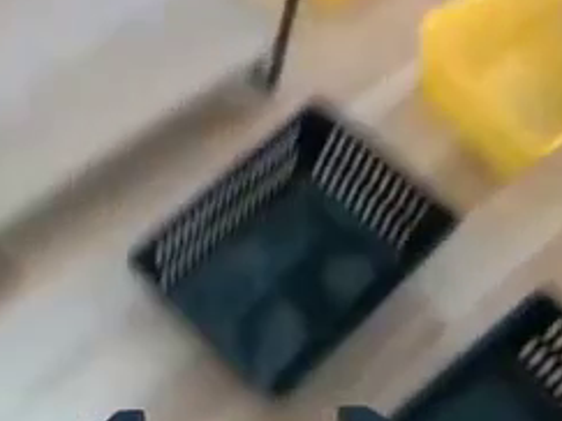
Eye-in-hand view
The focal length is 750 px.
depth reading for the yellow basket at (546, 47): 21 inches.
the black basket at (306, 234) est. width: 6 inches.
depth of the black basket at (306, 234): 18 inches.
